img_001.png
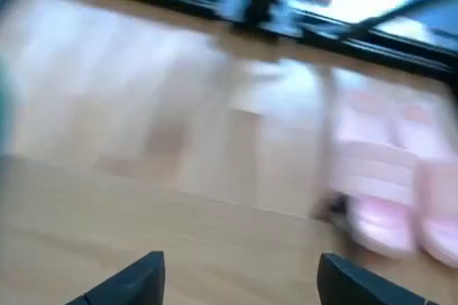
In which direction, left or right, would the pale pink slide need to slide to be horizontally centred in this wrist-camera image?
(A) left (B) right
(A)

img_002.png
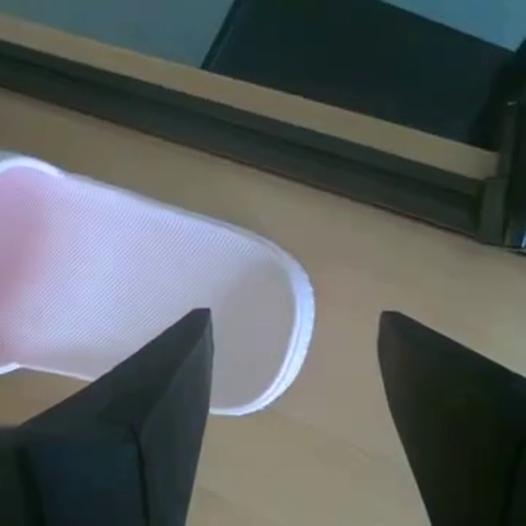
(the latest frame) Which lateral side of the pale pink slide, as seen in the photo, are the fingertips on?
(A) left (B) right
(B)

